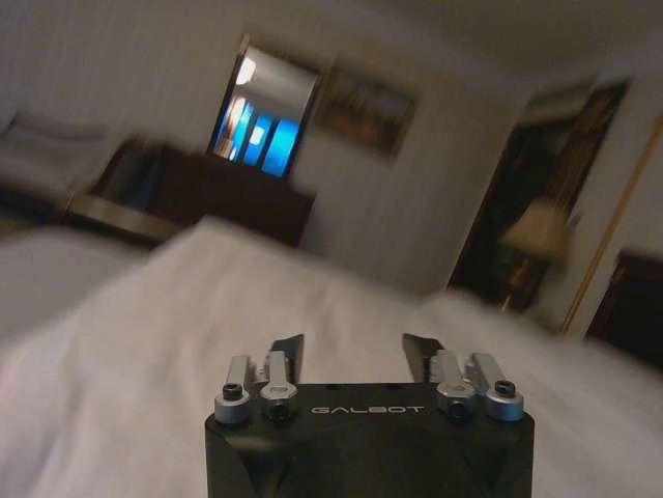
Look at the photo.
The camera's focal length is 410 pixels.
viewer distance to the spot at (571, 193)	270 cm
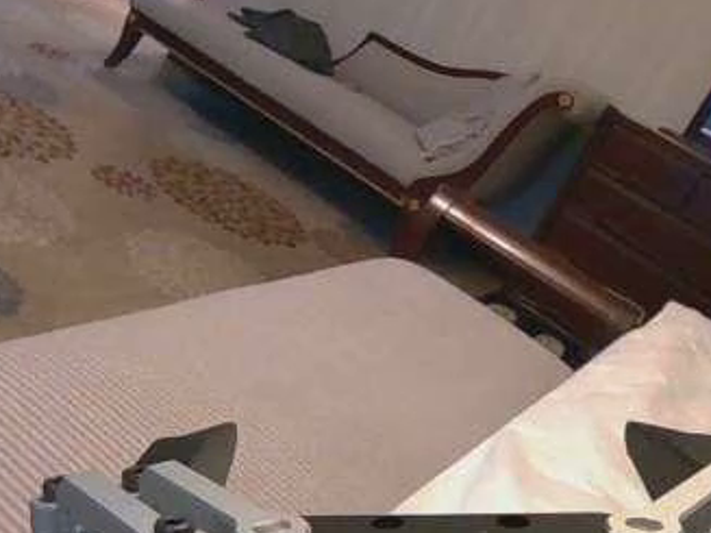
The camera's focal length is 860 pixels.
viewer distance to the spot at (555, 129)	304 cm
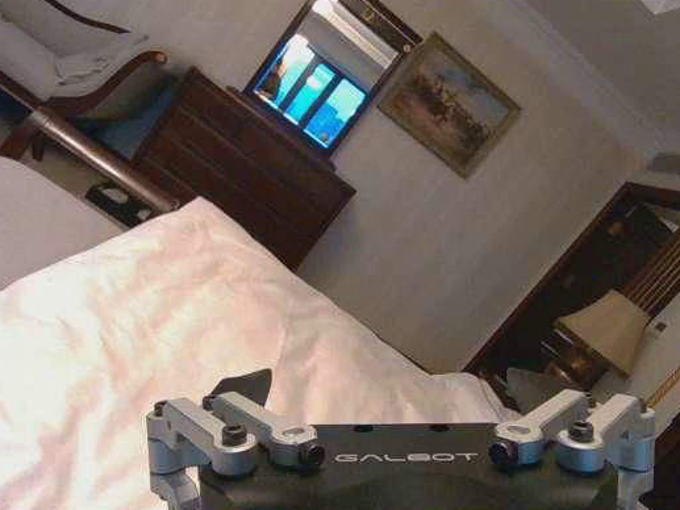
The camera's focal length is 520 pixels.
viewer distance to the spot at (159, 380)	76 cm
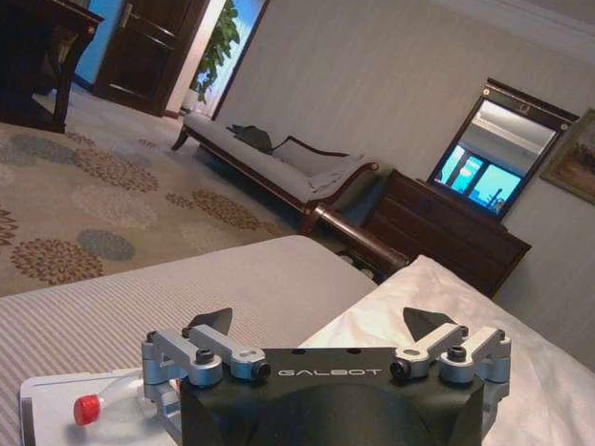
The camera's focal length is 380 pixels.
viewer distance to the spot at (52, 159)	213 cm
